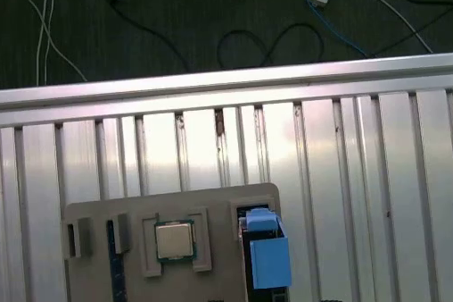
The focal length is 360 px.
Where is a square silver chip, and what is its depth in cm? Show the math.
Location: (174, 241)
Edges: (173, 222), (176, 259)
Size in pixels = sqrt((176 - 173)^2 + (259 - 222)^2) = 37 px
Real size: about 3.4 cm
Depth = focal length * real size / size in pixels = 360 * 3.4 / 37 = 33.1 cm
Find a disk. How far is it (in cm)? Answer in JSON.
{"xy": [266, 260], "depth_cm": 19.1}
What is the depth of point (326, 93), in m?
0.359
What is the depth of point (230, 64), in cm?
121.0
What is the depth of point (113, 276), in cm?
31.5
